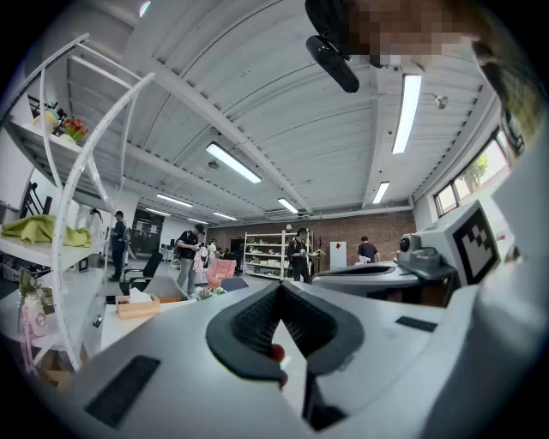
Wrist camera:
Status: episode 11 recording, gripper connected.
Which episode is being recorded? Episode 11 is being recorded.
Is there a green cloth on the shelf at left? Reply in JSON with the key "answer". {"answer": "yes"}
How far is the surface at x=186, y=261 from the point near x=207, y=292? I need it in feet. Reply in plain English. The surface at x=186, y=261 and the point near x=207, y=292 are 8.0 ft apart.
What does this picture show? A fisheye view from a gripper in a large indoor workspace, with several people, shelves and equipment under a white ceiling with strip lights.
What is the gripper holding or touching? Nothing clearly visible.
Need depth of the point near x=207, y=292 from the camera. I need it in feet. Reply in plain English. Seen from the camera, the point near x=207, y=292 lies at a depth of 1.9 ft.
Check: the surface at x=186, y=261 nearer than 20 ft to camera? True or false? True
